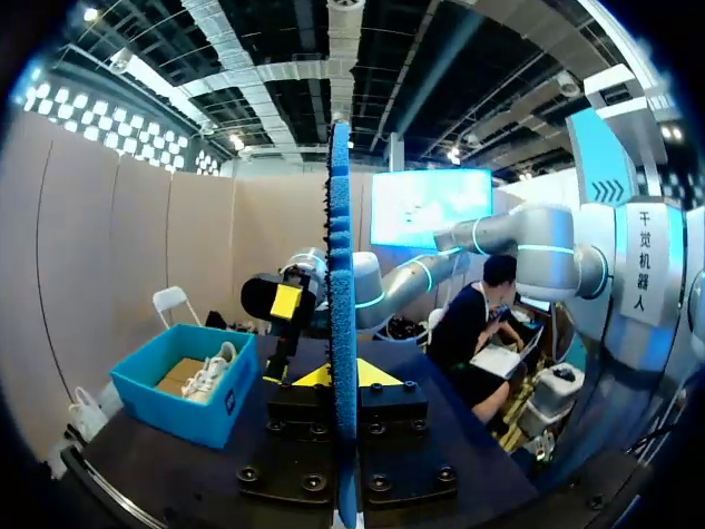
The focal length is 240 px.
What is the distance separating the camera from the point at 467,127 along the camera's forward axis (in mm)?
5807

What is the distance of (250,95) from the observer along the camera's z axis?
440.2cm

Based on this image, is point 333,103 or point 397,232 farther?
point 333,103

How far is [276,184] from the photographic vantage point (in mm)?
2394

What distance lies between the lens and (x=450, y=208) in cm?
169.8

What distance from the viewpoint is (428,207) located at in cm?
179.2

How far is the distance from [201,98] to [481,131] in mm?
8095

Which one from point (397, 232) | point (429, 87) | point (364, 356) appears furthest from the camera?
point (429, 87)

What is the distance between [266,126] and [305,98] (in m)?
1.49

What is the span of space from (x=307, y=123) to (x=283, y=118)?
110.1 centimetres

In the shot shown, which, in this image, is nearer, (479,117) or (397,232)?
(397,232)

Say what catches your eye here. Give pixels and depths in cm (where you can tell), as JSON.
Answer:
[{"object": "white shoe", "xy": [208, 371], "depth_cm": 47.7}, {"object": "insole", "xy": [343, 276]}, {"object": "blue box", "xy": [172, 403], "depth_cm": 29.9}]

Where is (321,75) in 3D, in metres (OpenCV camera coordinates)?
(-0.693, -4.397, 4.120)

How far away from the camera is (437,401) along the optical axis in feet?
1.93

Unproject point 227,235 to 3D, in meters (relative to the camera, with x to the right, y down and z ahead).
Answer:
(-1.467, -0.350, 2.491)

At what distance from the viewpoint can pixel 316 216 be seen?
2.38 metres

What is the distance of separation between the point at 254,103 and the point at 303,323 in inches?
263.53

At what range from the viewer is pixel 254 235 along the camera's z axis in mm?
2493
